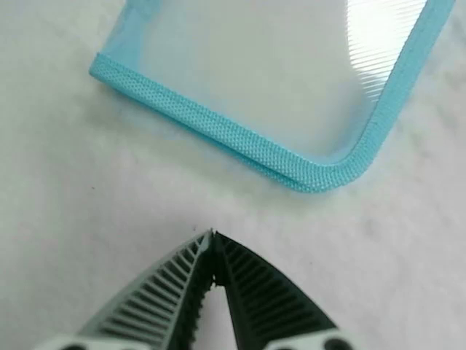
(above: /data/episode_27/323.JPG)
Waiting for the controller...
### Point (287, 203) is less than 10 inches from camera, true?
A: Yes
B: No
A

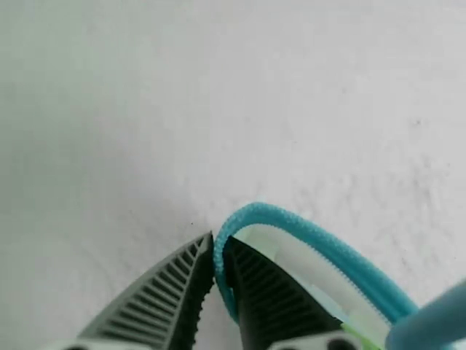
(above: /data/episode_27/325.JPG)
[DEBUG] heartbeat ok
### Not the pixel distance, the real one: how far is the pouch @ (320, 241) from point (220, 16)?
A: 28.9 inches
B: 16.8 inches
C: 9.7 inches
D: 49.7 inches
C

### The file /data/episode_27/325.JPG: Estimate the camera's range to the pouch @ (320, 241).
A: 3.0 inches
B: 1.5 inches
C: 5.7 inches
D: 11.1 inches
D

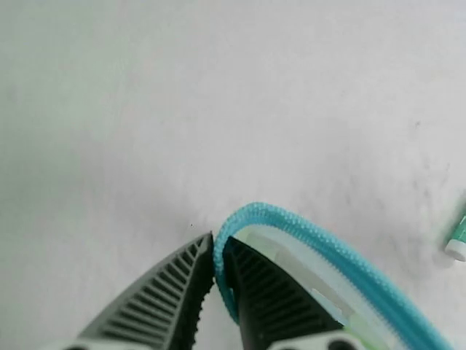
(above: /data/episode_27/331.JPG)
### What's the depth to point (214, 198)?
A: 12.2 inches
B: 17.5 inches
A

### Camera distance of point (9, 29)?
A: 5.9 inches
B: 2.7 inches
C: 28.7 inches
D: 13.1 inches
D

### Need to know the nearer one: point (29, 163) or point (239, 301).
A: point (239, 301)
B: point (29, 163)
A

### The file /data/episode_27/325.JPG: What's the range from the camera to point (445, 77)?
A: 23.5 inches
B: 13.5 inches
B

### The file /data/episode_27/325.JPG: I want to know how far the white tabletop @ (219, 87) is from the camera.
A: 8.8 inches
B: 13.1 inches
B

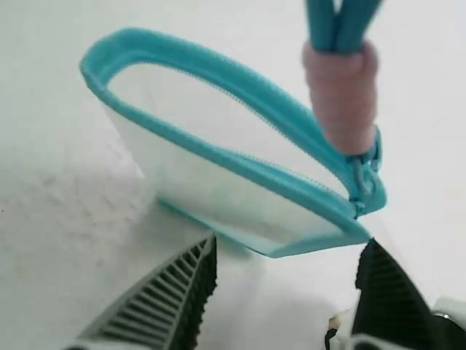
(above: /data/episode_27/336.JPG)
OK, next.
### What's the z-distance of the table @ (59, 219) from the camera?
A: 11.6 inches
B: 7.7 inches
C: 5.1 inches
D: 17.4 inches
A

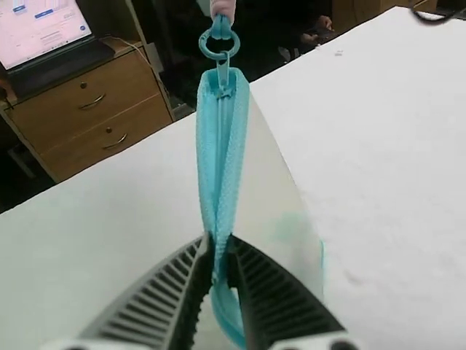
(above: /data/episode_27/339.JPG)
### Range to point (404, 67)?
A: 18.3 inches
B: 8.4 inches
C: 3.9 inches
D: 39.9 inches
A

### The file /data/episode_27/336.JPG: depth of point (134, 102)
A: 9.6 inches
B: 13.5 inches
B

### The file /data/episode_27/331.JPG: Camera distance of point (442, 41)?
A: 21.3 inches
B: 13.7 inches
B

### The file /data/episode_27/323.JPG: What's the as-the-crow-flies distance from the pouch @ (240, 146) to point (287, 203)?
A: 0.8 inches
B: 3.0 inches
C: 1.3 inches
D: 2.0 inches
C

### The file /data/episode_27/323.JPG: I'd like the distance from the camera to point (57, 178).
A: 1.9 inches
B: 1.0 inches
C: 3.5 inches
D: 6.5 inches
D

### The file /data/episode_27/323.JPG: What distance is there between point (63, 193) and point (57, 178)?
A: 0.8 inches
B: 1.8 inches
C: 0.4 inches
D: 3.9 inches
C

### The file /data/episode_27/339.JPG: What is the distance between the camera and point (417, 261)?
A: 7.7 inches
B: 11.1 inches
B

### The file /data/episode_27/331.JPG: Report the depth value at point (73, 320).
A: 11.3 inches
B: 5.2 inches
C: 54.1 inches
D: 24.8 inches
A

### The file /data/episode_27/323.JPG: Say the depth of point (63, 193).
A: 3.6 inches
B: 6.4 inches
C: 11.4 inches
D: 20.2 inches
B

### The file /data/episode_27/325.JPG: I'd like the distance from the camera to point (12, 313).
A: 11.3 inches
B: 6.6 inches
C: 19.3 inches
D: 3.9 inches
A

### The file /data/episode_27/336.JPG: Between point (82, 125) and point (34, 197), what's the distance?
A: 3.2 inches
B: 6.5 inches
A

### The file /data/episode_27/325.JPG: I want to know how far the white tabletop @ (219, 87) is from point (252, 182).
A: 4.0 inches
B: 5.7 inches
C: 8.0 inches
A

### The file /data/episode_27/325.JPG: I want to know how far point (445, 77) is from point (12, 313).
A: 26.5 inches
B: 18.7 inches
B

